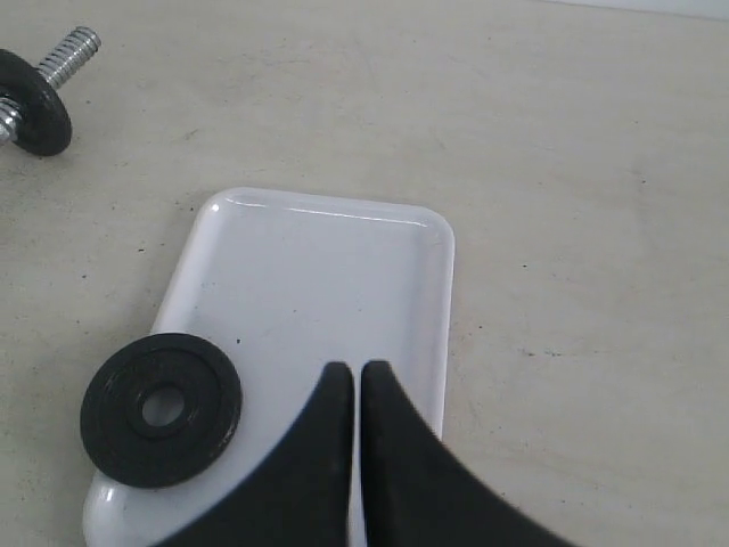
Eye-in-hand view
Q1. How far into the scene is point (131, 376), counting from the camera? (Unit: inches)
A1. about 13.8 in

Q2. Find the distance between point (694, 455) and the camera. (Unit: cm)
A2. about 33.4 cm

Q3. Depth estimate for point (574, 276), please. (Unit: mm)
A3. about 401 mm

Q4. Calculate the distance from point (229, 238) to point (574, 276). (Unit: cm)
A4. about 25.5 cm

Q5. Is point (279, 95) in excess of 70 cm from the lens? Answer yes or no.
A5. no

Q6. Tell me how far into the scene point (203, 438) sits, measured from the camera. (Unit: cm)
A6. about 33.5 cm

